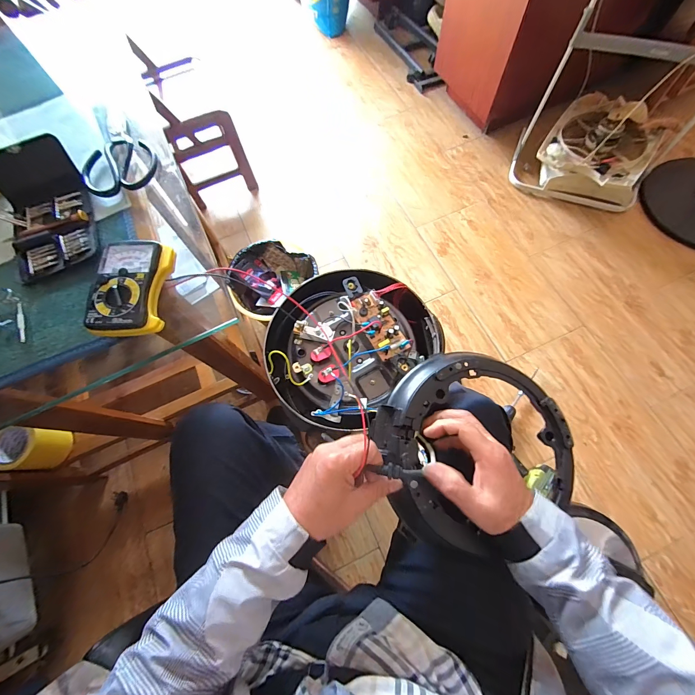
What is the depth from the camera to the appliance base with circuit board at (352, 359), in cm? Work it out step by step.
Opposite edges: (282, 408), (410, 288)
Actual size across the view ≈ 27.8 cm
Size in the image = √((410 − 282)² + (408 − 288)²) = 175 px
Focal length ≈ 320 px
Depth = focal length × actual size / size in the image = 320 × 27.8 / 175 = 50.8 cm
